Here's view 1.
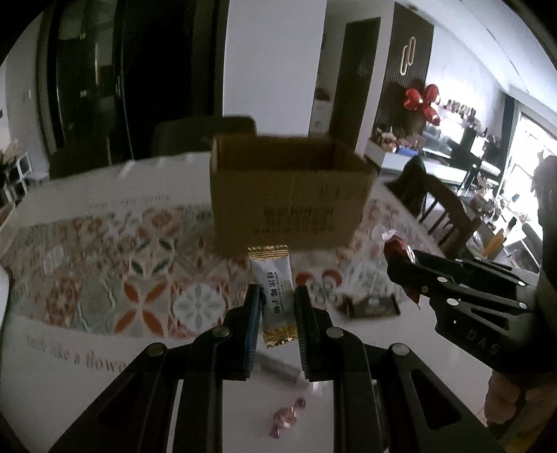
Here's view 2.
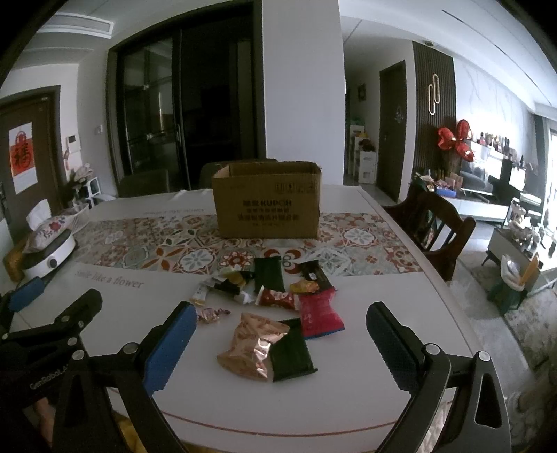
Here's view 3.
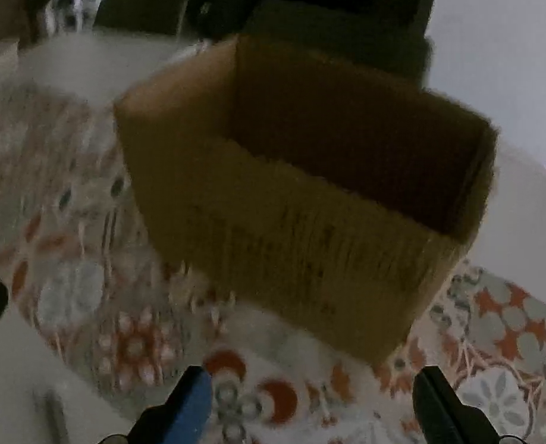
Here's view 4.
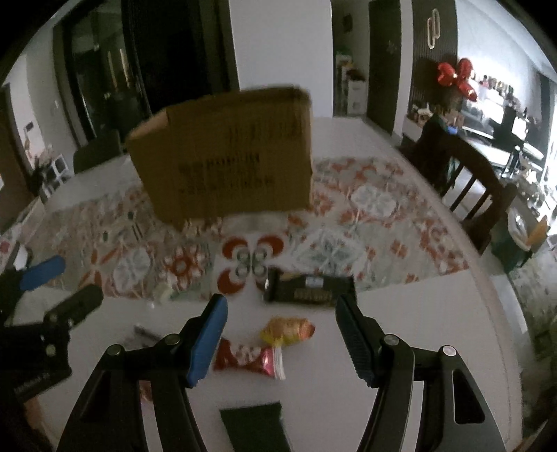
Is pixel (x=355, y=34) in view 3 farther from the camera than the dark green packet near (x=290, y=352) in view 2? Yes
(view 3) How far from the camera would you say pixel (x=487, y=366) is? About 25 centimeters
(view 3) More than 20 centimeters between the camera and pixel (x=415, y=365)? Yes
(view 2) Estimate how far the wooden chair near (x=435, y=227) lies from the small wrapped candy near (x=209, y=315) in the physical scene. About 71 centimeters
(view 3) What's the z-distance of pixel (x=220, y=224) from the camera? About 23 centimeters
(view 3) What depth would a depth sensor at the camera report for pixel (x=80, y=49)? About 76 centimeters
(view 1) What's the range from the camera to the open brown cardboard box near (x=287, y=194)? About 27 centimeters
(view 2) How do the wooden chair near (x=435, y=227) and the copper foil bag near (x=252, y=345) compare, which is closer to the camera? The copper foil bag
